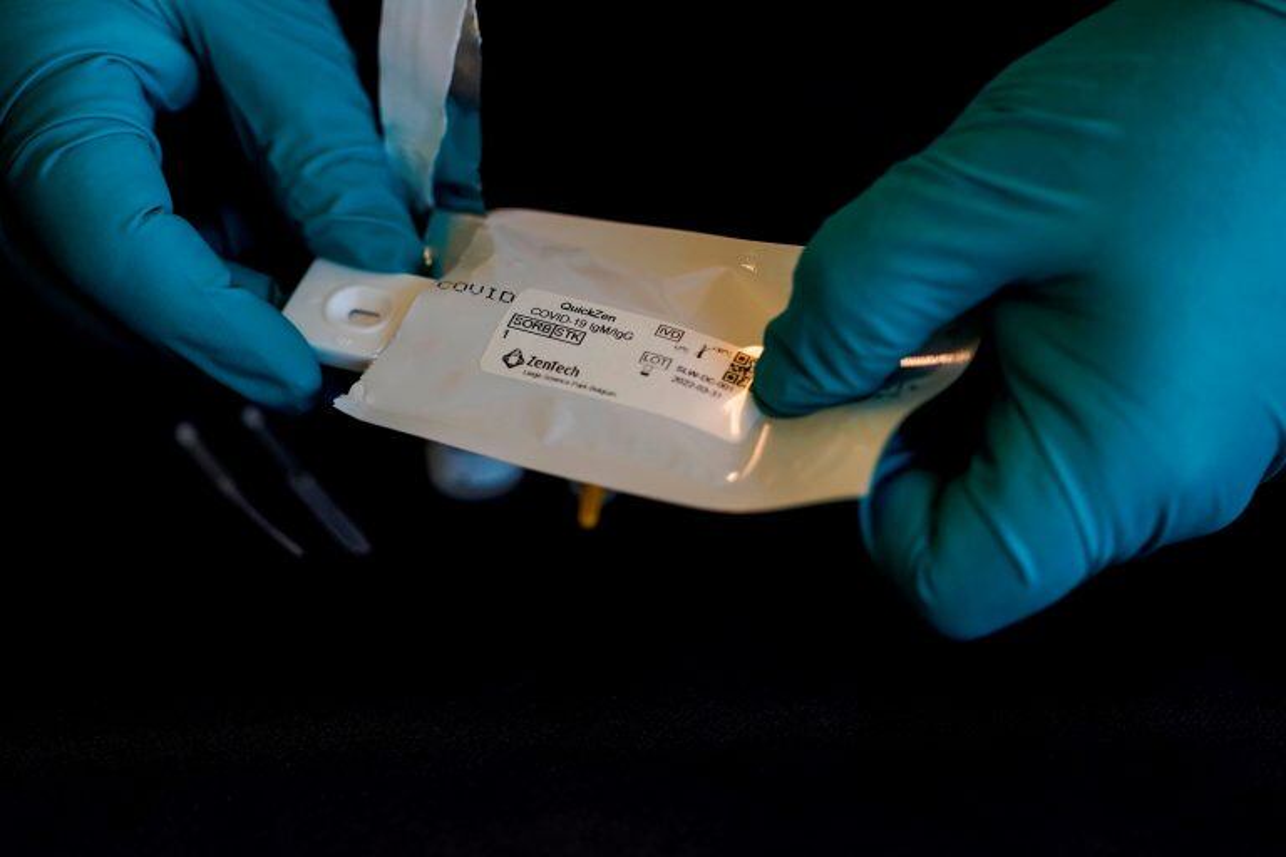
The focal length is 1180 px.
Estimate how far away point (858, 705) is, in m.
0.23
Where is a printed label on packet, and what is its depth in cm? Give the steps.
Location: (625, 362)
Edge pixels: (498, 328), (749, 395)
Span in the image = sqrt((749 - 498)**2 + (395 - 328)**2) = 260 px
Actual span ~ 4.7 cm
Depth = focal length * actual span / span in the image = 1180 * 4.7 / 260 = 21.3 cm
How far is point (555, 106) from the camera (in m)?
0.26
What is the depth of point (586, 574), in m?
0.24
